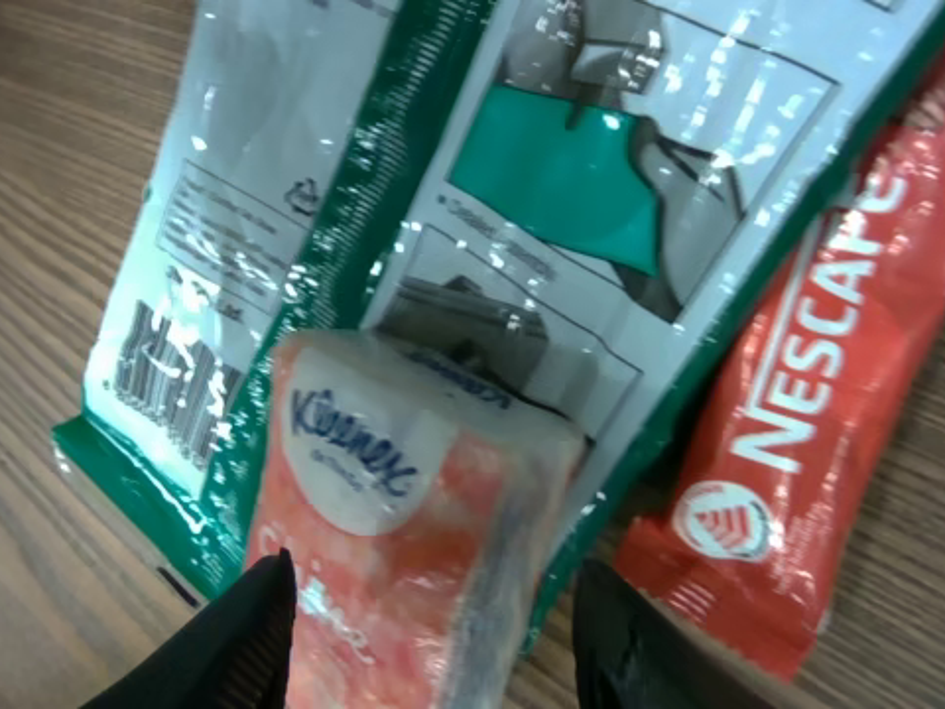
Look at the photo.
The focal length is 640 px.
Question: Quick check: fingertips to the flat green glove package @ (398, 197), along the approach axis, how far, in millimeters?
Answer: 54 millimeters or so.

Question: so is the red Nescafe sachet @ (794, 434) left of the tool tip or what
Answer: No.

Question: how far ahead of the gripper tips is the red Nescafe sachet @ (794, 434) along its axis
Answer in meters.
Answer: About 0.011 meters along the axis.

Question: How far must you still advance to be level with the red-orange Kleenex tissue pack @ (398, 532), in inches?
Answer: Looks like 0.3 inches.

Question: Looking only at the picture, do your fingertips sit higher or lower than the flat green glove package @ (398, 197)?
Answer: The fingertips are lower in the picture.

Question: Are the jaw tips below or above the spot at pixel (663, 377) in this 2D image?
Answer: The jaw tips appear below the spot at pixel (663, 377) in the 2D image.

